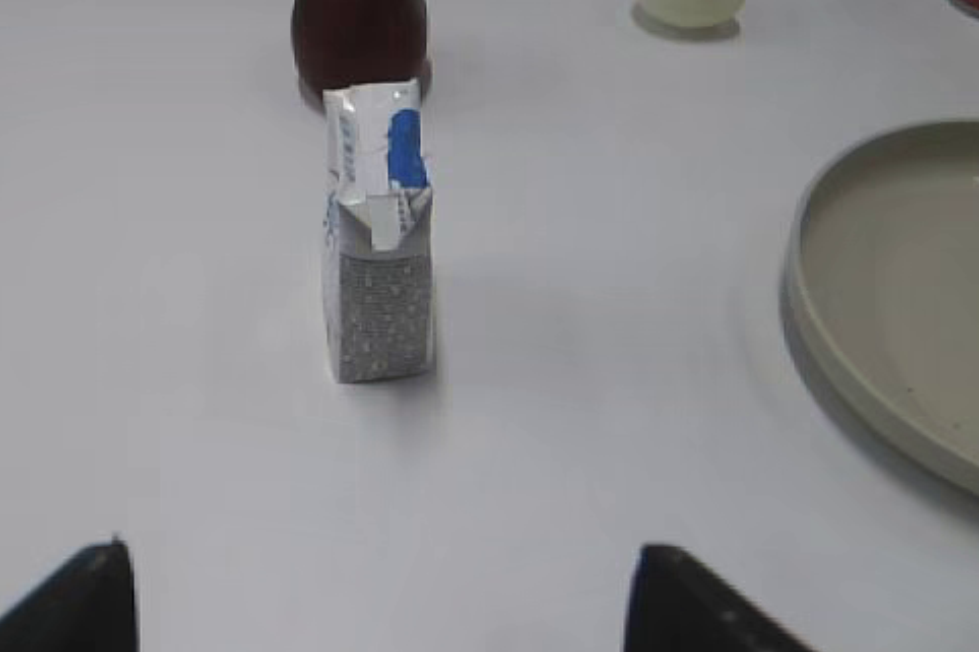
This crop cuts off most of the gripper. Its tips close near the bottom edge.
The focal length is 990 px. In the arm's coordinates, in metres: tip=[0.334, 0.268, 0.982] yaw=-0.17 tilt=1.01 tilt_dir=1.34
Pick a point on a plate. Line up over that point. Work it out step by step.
Plate: at (894, 281)
Where the gripper would land: below the picture
Gap right in the picture ≈ 0.258 m
Gap up in the picture ≈ 0.256 m
Picture right, in the arm's axes = (cos(yaw), sin(yaw)) = (cos(-0.17), sin(-0.17)) = (0.986, -0.169)
Picture up, in the arm's axes = (-sin(yaw), cos(yaw)) = (0.169, 0.986)
Move = gap right × picture right + gap up × picture up = 0.258 × (0.986, -0.169) + 0.256 × (0.169, 0.986) = (0.298, 0.209) m
Target = tip + move = (0.334, 0.268) + (0.298, 0.209) = (0.632, 0.477) m
Length of the move = √(0.298² + 0.209²) = 0.364 m
Already lined up (within 0.02 m)? 0.364 ≥ 0.02, so no
